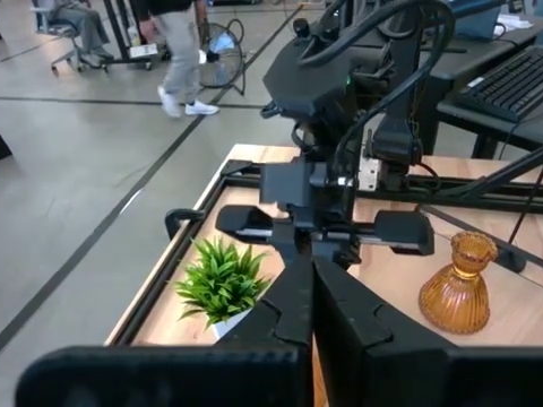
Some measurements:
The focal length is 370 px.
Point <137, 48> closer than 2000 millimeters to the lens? No.
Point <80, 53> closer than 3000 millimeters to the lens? No.
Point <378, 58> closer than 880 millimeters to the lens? Yes.
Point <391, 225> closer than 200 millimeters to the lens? No.
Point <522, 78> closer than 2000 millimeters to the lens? Yes.
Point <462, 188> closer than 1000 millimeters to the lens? Yes.
